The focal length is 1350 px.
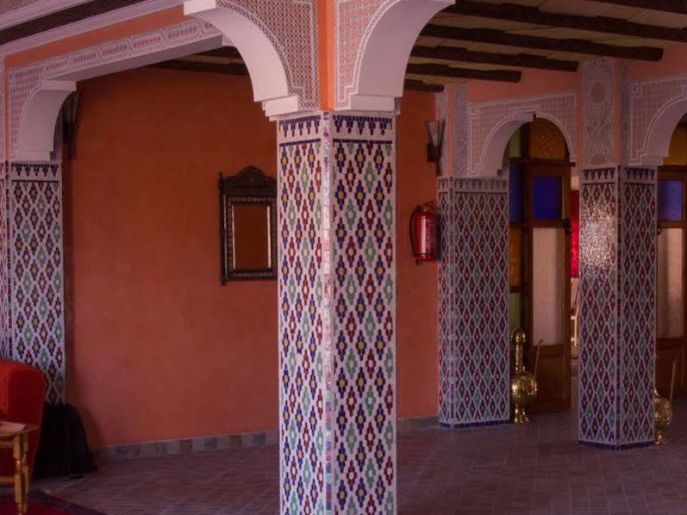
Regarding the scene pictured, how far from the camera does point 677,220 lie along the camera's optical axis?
13837 millimetres

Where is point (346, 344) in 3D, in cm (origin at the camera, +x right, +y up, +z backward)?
(1, -44, -677)

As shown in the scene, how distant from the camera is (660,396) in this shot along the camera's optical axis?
490 inches

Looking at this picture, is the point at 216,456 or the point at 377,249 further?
the point at 216,456

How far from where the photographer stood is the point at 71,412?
9602 millimetres

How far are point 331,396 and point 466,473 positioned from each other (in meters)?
2.99

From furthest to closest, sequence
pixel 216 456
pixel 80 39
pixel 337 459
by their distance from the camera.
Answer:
pixel 216 456, pixel 80 39, pixel 337 459

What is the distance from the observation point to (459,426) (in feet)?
39.2

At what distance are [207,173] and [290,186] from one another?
12.8 ft

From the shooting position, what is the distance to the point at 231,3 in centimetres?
659

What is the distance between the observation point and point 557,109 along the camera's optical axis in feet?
37.2

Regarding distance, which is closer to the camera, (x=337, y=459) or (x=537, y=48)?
(x=337, y=459)

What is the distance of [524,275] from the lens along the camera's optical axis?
1289 centimetres

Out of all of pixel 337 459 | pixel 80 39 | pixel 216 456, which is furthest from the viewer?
pixel 216 456

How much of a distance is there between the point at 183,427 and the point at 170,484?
1591mm

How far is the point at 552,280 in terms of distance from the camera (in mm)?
13180

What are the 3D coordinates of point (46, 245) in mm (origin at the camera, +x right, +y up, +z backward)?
(-2167, 82, -9874)

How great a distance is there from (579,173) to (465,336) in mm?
1822

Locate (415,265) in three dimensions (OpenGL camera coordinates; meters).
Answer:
(0.65, -0.08, -12.08)

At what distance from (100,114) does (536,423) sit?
4.86 m

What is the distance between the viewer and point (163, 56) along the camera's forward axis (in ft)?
27.9

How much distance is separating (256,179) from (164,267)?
1.11m

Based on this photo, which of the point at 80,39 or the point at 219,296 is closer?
the point at 80,39
